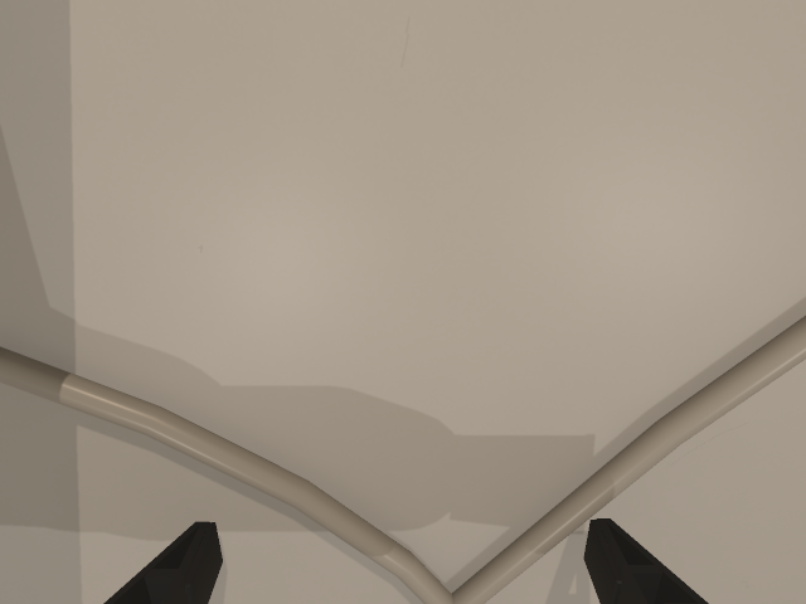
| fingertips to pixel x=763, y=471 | 8 cm to the right, then 1 cm up, then 1 cm forward |
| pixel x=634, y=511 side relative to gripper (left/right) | Right |
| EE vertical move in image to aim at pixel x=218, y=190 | Up |
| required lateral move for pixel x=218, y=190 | Left |
